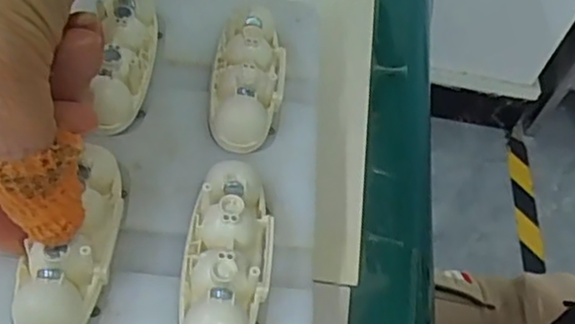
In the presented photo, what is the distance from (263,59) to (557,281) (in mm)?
282

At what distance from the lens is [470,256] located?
1246 millimetres

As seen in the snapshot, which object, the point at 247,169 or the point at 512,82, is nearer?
the point at 247,169

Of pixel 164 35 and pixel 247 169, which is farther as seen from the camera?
pixel 164 35

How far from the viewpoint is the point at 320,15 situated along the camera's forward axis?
0.984 feet

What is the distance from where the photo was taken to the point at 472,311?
1.290 feet

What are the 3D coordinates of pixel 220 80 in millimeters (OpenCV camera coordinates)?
(-24, -29, 234)

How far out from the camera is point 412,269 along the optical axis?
9.19 inches

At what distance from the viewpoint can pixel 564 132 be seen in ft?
4.54

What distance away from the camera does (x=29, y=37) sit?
0.15 meters

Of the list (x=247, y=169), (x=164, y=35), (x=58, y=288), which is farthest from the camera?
(x=164, y=35)

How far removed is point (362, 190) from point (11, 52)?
0.14 meters

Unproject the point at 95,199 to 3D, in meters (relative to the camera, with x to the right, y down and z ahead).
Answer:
(-0.057, 0.011, 0.197)

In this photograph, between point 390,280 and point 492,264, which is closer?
point 390,280

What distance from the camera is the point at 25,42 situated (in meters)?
0.15

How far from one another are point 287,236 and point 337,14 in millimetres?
140

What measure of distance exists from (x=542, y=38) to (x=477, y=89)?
6.77 inches

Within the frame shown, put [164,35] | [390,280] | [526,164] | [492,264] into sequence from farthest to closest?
[526,164], [492,264], [164,35], [390,280]

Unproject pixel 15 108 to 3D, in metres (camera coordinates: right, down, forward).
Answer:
(-0.064, -0.013, 0.154)

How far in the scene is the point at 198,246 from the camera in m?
0.20

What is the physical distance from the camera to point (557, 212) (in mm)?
1330

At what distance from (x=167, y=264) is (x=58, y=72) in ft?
0.22
